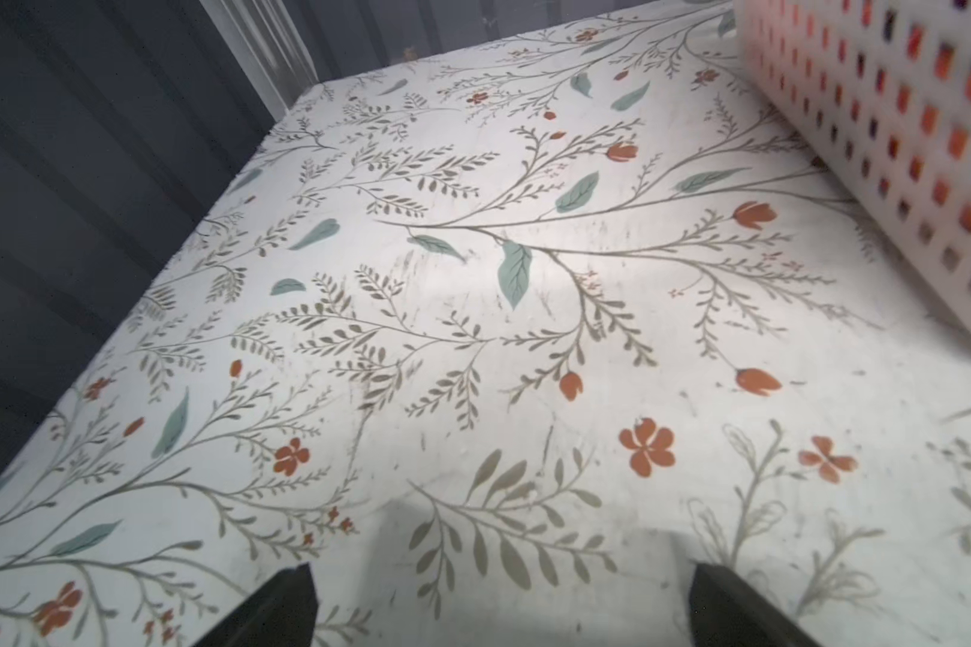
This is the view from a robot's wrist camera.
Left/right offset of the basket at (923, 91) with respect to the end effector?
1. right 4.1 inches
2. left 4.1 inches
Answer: 1
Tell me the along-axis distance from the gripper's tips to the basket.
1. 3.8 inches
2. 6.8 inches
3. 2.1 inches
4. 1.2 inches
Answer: 3
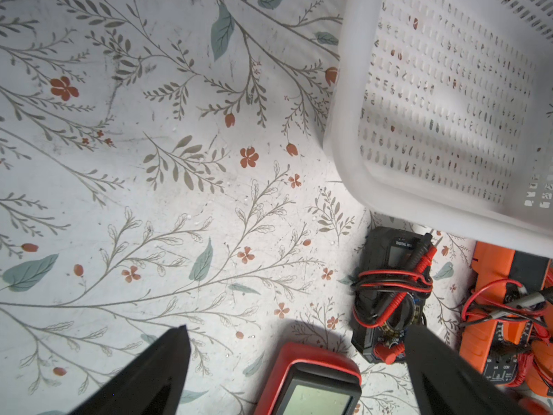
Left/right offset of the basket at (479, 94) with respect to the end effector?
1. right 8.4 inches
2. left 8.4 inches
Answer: 1
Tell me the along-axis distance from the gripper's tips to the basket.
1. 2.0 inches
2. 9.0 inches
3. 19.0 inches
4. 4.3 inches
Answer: 2
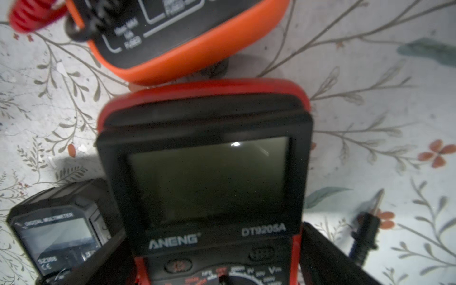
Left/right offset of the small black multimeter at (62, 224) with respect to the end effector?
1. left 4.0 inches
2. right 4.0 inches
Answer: 1
